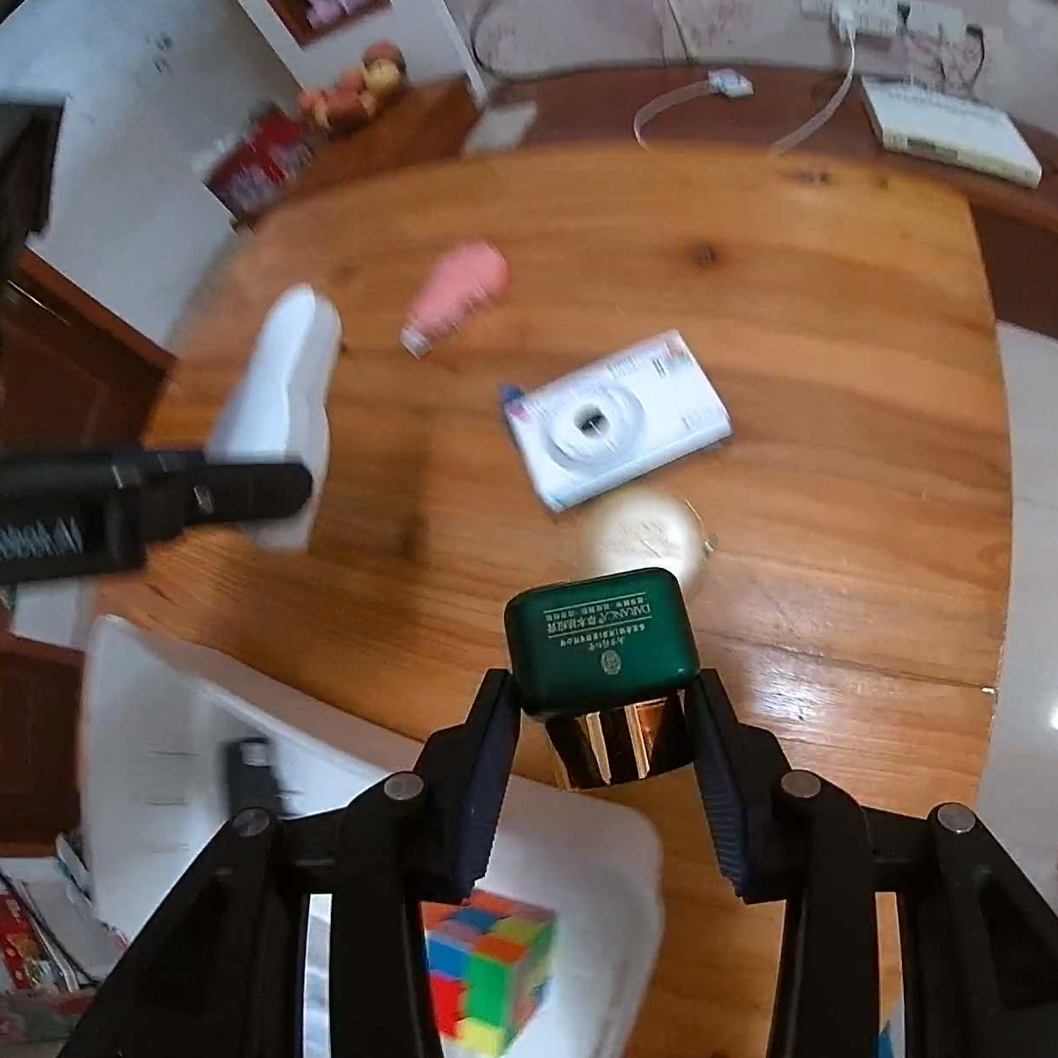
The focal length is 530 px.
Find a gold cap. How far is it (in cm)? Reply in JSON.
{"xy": [636, 741], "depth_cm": 10.5}
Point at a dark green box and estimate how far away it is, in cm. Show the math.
Pixel: (597, 644)
Endpoints: (511, 659), (690, 627)
Size in the image = sqrt((690 - 511)^2 + (659 - 627)^2) = 182 px
Real size: about 3.8 cm
Depth = focal length * real size / size in the image = 530 * 3.8 / 182 = 11.1 cm
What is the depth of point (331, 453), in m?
0.277
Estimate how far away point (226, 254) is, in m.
1.529
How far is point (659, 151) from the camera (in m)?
0.294
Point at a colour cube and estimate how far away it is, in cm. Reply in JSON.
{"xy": [492, 942], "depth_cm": 15.0}
